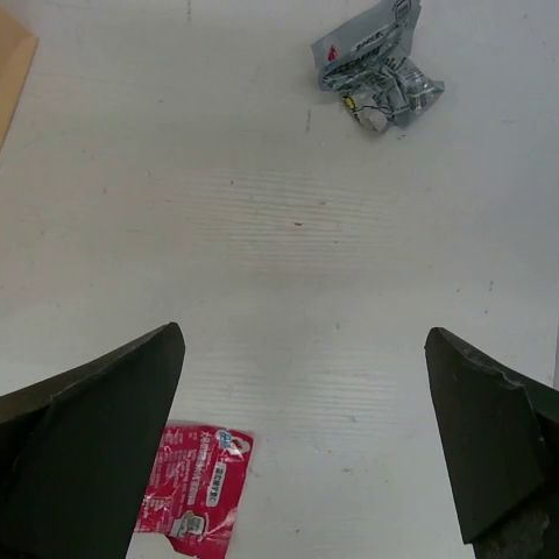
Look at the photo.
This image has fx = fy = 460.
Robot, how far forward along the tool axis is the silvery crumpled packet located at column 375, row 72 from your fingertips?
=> 20.4 cm
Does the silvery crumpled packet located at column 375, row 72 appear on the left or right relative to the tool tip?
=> right
